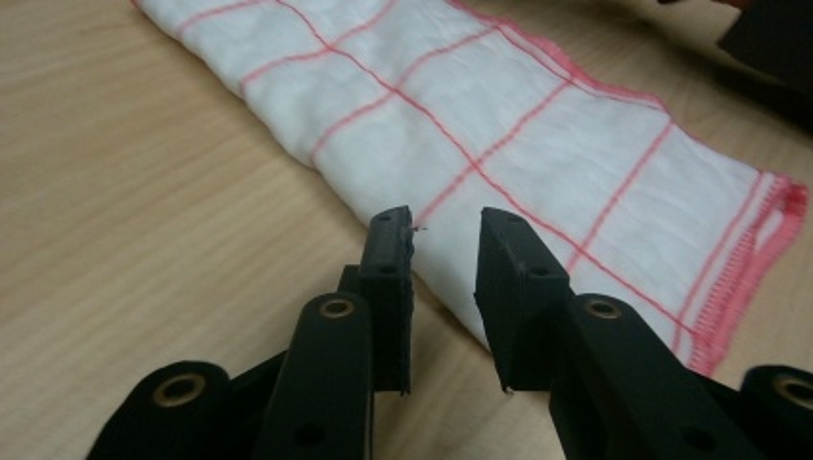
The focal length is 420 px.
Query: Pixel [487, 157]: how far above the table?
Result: About 0.0 centimeters.
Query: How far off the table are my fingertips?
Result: About 2.3 centimeters.
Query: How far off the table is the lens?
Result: About 12.0 centimeters.
